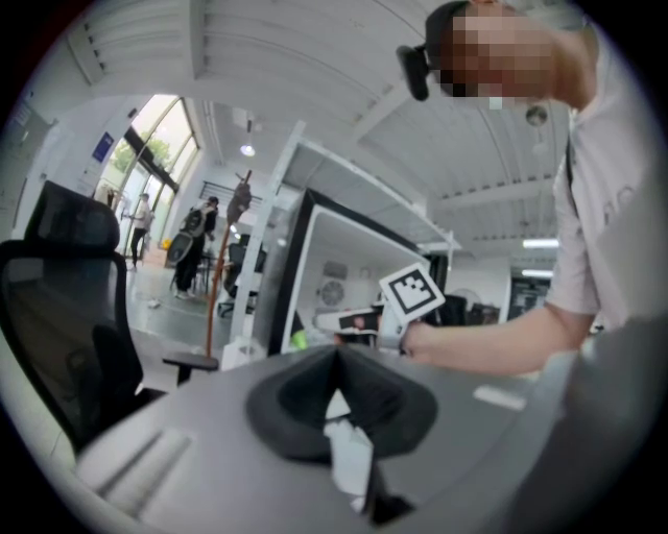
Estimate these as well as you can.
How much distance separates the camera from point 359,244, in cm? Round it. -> 38
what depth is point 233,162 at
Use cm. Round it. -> 440
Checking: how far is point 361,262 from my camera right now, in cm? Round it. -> 55
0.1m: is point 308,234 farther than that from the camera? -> Yes
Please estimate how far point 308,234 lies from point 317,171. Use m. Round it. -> 1.02
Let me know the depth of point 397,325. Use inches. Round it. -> 7
